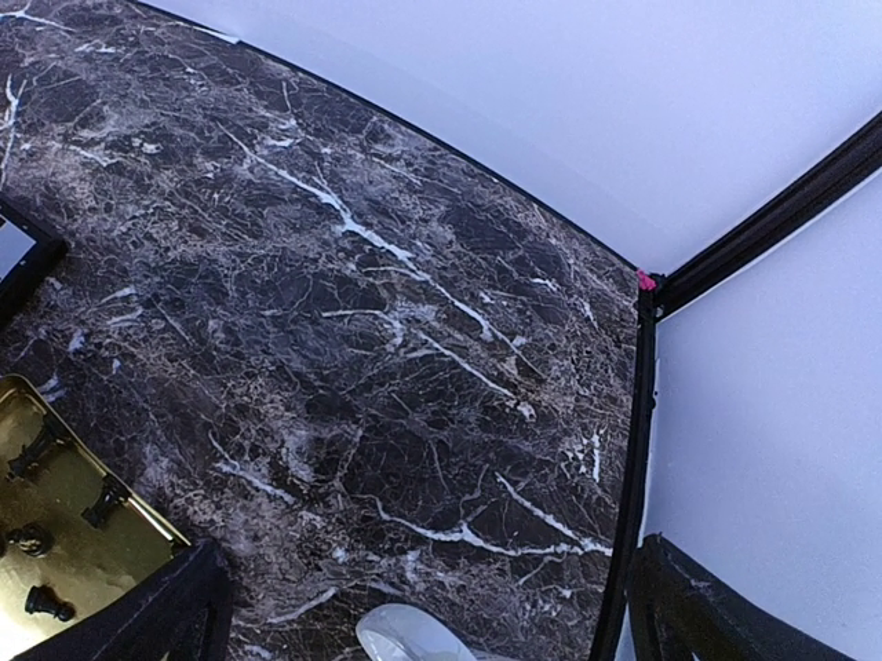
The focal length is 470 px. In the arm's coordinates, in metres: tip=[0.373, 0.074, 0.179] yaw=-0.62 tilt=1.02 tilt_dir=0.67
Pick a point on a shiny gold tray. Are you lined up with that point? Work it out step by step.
Shiny gold tray: at (84, 563)
Where the gripper would land, going straight down: (300, 567)
Offset right in the picture ≈ -0.118 m
Offset up in the picture ≈ -0.018 m
Picture right, in the arm's axes = (cos(yaw), sin(yaw)) = (cos(-0.62), sin(-0.62)) = (0.814, -0.581)
Picture up, in the arm's axes = (-sin(yaw), cos(yaw)) = (0.581, 0.814)
Move = offset right × picture right + offset up × picture up = -0.118 × (0.814, -0.581) + (-0.018) × (0.581, 0.814) = (-0.107, 0.054) m
Target = tip + move = (0.373, 0.074) + (-0.107, 0.054) = (0.266, 0.128) m
Length of the move = √((-0.107)² + 0.054²) = 0.120 m
Lined up (within 0.02 m)? 0.120 ≥ 0.02, so no
